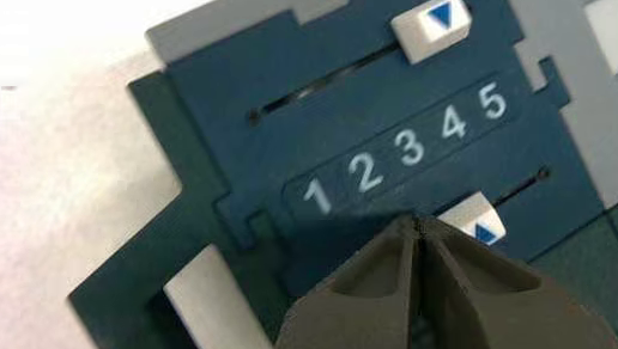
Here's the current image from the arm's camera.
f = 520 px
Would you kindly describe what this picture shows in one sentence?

A dark gripper reaches over a dark blue panel that has two white sliders in slots and a row of numbers from 1 to 5 between them.

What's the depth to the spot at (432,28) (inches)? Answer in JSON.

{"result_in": 5.2}

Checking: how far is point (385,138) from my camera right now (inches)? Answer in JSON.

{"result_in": 5.8}

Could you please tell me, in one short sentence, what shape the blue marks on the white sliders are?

The blue marks are triangles.

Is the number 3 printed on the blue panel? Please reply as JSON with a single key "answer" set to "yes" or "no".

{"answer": "yes"}

